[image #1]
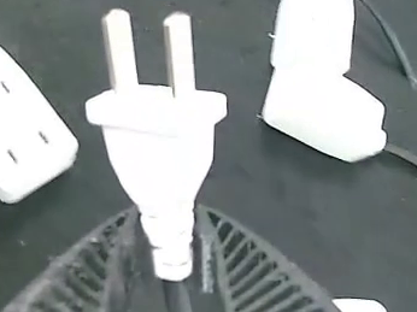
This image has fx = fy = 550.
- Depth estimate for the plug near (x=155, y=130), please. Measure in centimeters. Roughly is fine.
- 11 cm.
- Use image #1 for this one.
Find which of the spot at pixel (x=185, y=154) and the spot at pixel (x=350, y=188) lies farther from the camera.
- The spot at pixel (x=350, y=188).
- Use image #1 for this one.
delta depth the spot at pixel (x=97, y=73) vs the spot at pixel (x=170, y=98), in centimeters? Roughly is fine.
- 11 cm.
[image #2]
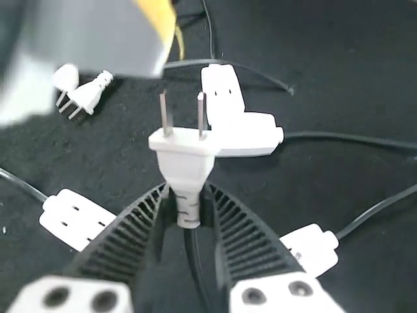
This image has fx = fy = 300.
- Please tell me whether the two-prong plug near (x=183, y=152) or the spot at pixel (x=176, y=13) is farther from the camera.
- The spot at pixel (x=176, y=13).
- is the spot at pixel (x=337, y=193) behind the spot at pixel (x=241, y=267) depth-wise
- Yep.
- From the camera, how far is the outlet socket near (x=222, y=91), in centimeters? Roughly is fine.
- 25 cm.
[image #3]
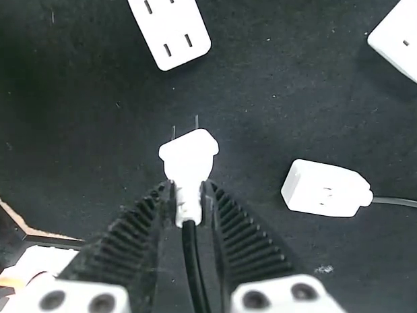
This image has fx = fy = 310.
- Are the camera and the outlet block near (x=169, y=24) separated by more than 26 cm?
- Nope.
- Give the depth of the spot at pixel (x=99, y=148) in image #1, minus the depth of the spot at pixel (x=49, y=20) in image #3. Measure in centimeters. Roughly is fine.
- 4 cm.
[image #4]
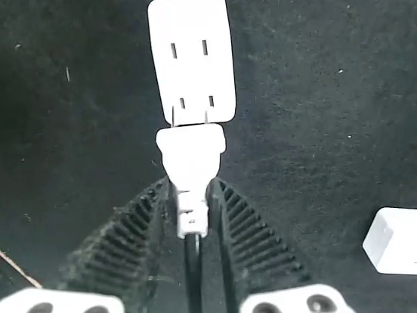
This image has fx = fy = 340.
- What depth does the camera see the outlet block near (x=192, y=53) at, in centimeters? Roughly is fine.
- 13 cm.
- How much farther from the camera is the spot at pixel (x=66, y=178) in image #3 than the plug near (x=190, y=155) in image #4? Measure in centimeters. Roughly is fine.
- 9 cm.
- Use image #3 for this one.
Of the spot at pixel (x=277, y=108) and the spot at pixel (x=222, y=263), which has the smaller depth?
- The spot at pixel (x=222, y=263).
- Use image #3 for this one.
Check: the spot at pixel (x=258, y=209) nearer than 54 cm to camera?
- Yep.
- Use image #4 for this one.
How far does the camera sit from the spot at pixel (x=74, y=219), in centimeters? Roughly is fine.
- 20 cm.
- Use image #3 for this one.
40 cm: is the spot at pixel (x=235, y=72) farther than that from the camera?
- Nope.
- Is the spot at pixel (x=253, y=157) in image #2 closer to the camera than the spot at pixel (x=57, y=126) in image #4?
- Nope.
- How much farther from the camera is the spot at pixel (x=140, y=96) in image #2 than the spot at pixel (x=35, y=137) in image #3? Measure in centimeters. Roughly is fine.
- 6 cm.
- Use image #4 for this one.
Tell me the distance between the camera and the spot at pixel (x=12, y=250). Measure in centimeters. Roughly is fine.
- 21 cm.
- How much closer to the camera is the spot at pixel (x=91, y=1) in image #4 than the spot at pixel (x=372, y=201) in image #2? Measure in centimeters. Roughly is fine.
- 9 cm.
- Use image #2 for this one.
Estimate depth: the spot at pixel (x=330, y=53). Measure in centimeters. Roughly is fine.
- 29 cm.
